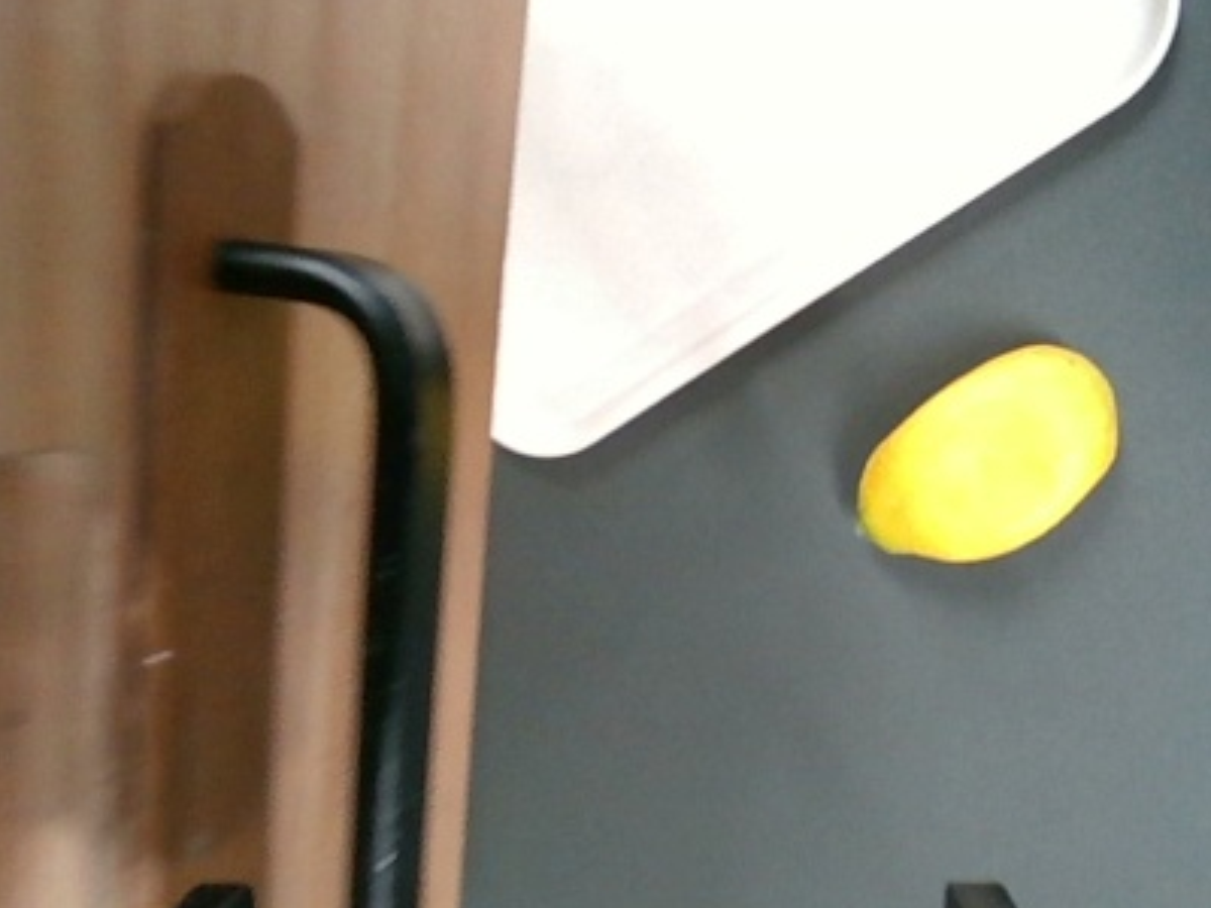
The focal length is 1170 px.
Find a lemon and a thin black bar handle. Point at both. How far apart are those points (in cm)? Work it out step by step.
Lemon: at (1006, 449), depth ~ 34.5 cm
Thin black bar handle: at (376, 298), depth ~ 14.3 cm
Difference across the image ~ 13.7 cm
Depth difference = 34.5 - 14.3 = 20.2 cm
Total distance = sqrt(difference across the image**2 + depth difference**2) = sqrt(13.7**2 + 20.2**2) = 24.4 cm
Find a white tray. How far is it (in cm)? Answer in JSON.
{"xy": [834, 1], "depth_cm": 37.1}
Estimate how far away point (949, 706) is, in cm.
40.0
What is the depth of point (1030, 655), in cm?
39.0
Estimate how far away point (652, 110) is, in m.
0.39
